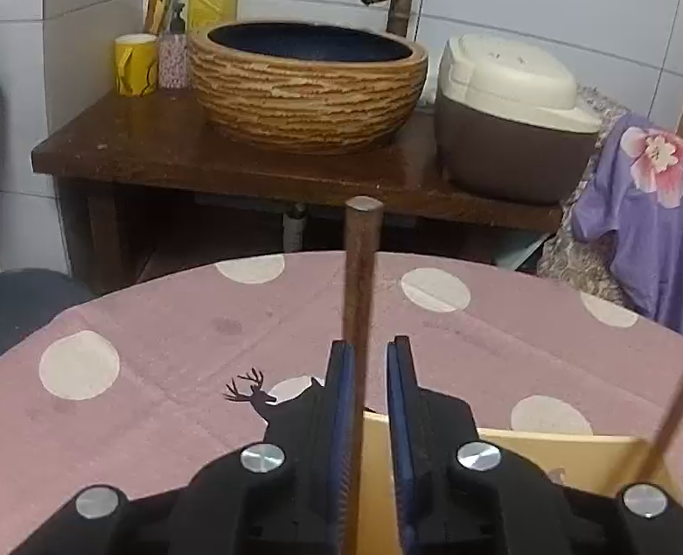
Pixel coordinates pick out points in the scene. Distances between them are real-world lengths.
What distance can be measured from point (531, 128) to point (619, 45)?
63.5 centimetres

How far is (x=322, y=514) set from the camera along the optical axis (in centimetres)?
7.3

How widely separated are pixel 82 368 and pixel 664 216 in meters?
0.754

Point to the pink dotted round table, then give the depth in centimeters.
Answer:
(62, 418), 34.4 centimeters

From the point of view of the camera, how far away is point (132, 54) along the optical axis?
879 mm

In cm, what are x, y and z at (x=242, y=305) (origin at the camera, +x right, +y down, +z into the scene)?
(-8.8, 2.6, 47.6)

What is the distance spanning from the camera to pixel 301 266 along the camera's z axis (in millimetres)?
534

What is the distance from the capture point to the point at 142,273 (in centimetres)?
92.4

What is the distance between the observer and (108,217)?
30.66 inches

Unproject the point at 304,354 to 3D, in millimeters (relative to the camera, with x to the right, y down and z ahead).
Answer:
(-30, 64, 436)

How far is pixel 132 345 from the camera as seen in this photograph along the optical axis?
0.415 m

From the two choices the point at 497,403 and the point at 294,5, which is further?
the point at 294,5

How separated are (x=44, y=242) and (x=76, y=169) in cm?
23.7

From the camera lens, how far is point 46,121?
28.97 inches

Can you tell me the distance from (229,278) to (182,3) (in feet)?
2.181

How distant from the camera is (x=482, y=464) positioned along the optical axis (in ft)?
0.252

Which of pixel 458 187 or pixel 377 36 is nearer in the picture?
pixel 458 187

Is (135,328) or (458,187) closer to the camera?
(135,328)
